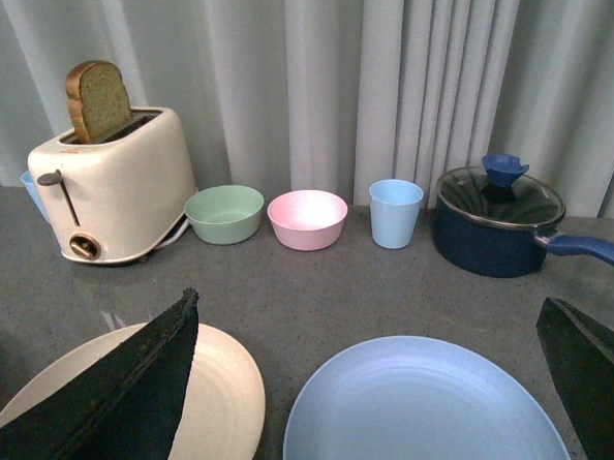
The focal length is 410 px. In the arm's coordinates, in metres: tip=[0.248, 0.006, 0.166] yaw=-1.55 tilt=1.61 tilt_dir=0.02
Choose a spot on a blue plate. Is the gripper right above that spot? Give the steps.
Blue plate: pixel (424, 409)
Where the gripper would land: below the image
Gap right in the image ≈ 0.069 m
Gap up in the image ≈ 0.172 m
Image right, in the arm's axes = (cos(yaw), sin(yaw)) = (cos(-1.55), sin(-1.55)) = (0.021, -1.000)
Image up, in the arm's axes = (-sin(yaw), cos(yaw)) = (1.000, 0.021)
Move = gap right × image right + gap up × image up = 0.069 × (0.021, -1.000) + 0.172 × (1.000, 0.021) = (0.173, -0.065) m
Target = tip + move = (0.248, 0.006) + (0.173, -0.065) = (0.421, -0.059) m
Distance to move = √(0.173² + (-0.065)²) = 0.185 m
Lined up (within 0.02 m)? 0.185 ≥ 0.02, so no
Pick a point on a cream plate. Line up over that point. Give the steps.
Cream plate: pixel (222, 388)
Where the gripper would land: below the image
Gap right in the image ≈ -0.119 m
Gap up in the image ≈ 0.188 m
Image right, in the arm's axes = (cos(yaw), sin(yaw)) = (cos(-1.55), sin(-1.55)) = (0.021, -1.000)
Image up, in the arm's axes = (-sin(yaw), cos(yaw)) = (1.000, 0.021)
Move = gap right × image right + gap up × image up = -0.119 × (0.021, -1.000) + 0.188 × (1.000, 0.021) = (0.186, 0.123) m
Target = tip + move = (0.248, 0.006) + (0.186, 0.123) = (0.434, 0.129) m
Distance to move = √(0.186² + 0.123²) = 0.223 m
Lined up before the move (within 0.02 m)? 0.223 ≥ 0.02, so no
